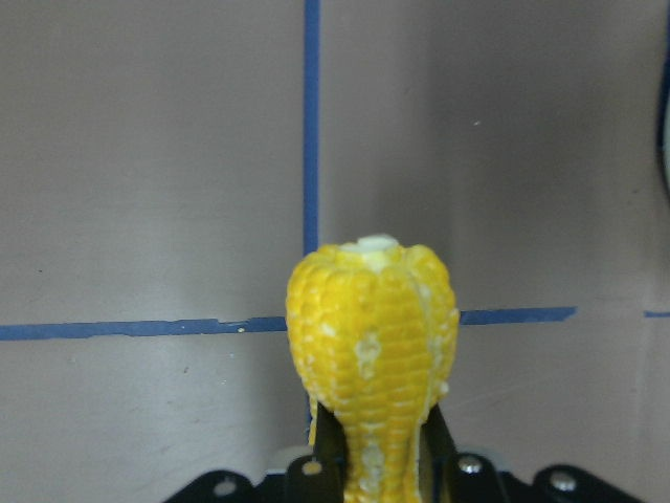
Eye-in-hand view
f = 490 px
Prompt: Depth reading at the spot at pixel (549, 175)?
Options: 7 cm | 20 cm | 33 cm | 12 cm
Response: 33 cm

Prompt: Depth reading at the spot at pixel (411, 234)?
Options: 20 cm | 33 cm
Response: 33 cm

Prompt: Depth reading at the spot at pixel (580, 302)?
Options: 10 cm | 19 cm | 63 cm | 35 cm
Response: 35 cm

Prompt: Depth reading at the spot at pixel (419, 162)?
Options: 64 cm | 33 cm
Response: 33 cm

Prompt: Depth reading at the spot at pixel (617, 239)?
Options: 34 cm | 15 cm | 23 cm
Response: 34 cm

